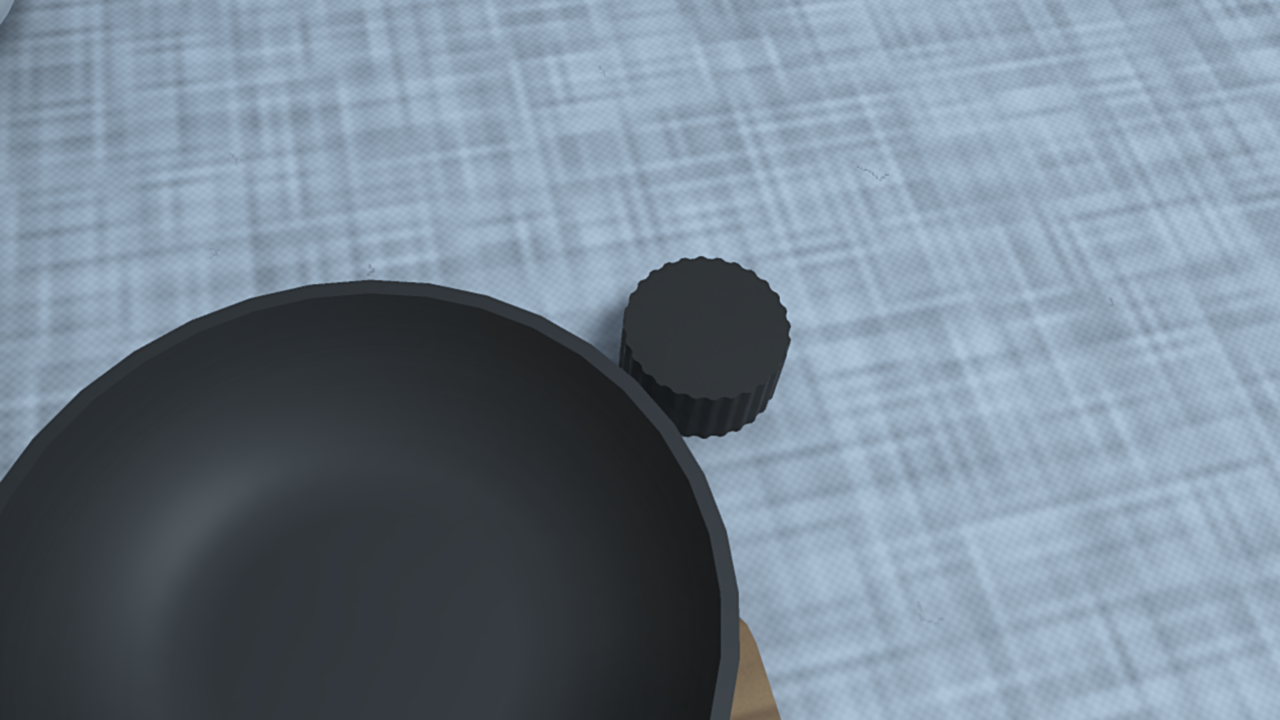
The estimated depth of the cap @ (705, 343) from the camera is 23 cm.
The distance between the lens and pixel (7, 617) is 19 cm.
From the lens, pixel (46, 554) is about 20 cm away.
